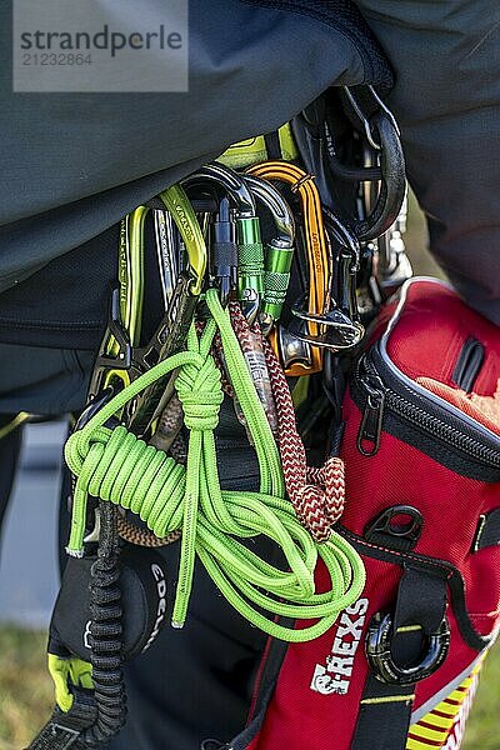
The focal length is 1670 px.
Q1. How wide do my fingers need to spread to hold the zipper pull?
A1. ~1.4 cm

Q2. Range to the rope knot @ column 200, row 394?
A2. ~109.0 cm

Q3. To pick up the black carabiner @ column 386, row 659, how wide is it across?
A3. ~5.8 cm

